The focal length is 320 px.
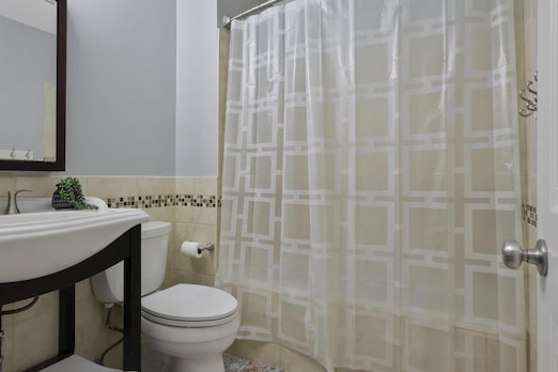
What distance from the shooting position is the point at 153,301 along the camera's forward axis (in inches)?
55.5

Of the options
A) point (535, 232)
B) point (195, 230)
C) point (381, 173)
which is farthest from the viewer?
point (195, 230)

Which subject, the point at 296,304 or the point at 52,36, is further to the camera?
the point at 296,304

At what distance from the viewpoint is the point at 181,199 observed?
6.38 feet

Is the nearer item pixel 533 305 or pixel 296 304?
pixel 533 305

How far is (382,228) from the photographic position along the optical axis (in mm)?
1473

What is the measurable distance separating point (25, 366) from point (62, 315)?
21cm

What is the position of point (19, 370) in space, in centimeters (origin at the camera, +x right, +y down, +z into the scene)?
(-104, 74, 122)

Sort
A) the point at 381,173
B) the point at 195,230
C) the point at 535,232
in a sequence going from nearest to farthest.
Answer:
the point at 535,232 → the point at 381,173 → the point at 195,230

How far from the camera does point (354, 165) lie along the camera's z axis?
4.93 ft

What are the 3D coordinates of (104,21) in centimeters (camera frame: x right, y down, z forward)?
(-87, -82, 153)

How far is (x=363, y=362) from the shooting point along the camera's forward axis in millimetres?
1513

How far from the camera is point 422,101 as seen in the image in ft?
4.62

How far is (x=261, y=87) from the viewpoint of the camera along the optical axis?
1774mm

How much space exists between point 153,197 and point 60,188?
1.83ft

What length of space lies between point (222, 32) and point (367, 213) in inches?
52.5

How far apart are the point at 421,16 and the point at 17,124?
175 cm

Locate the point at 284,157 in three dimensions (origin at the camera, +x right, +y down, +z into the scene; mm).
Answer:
(29, -149, 1655)

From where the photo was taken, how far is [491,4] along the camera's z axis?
131 centimetres

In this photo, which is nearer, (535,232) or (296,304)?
(535,232)

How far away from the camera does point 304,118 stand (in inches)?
65.0

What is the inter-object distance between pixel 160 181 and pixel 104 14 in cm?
90

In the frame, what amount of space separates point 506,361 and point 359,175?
0.91 m
